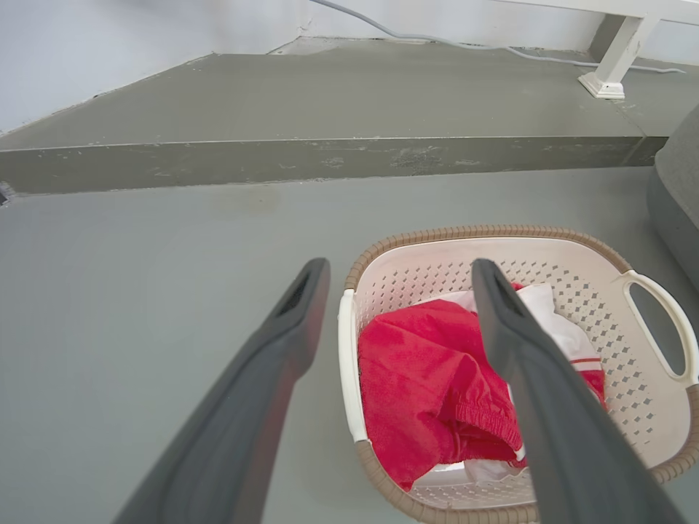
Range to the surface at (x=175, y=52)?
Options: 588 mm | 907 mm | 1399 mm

588 mm

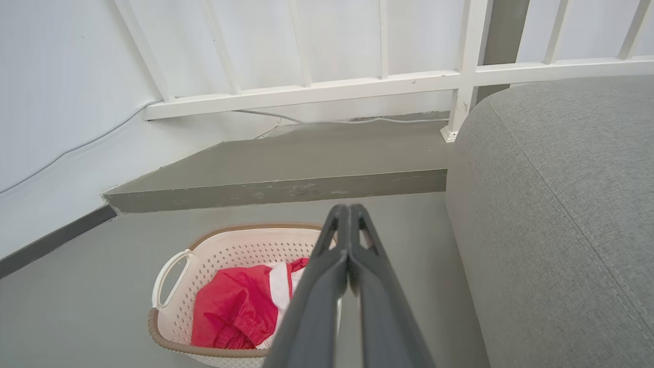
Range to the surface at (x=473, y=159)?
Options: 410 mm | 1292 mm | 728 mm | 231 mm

410 mm

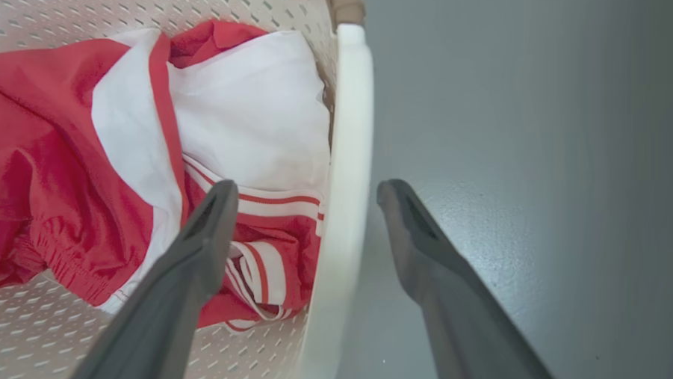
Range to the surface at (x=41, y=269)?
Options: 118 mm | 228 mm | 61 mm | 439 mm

228 mm

